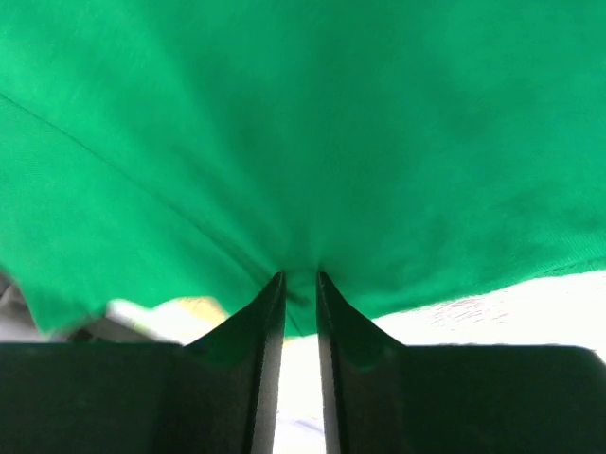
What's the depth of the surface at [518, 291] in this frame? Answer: 140 mm
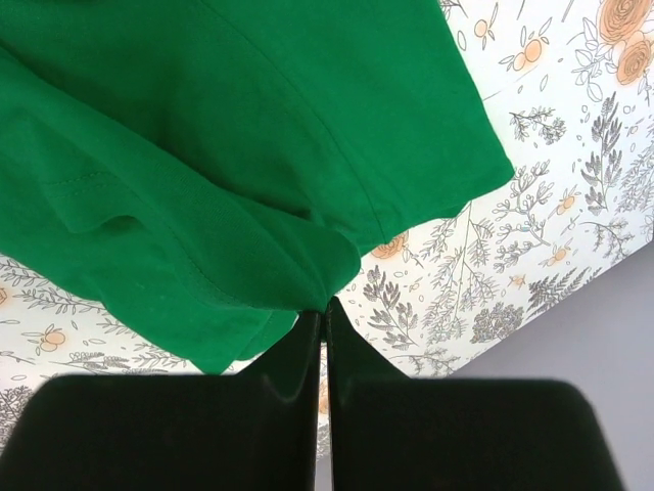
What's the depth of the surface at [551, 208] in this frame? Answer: 317 mm
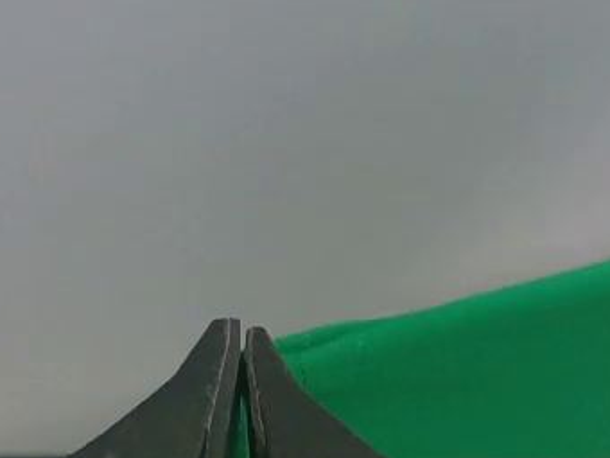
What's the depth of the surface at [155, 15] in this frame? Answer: 273 mm
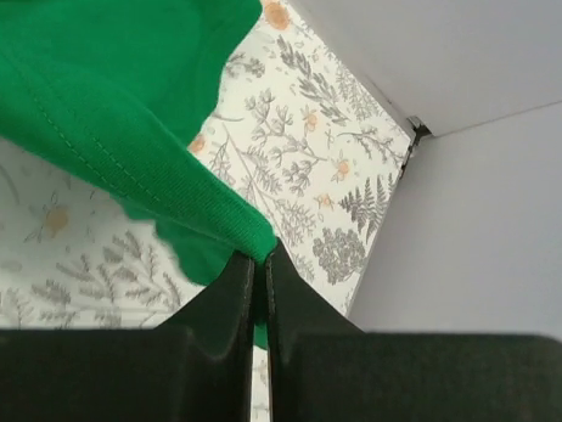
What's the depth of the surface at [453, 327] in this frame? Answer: 408 mm
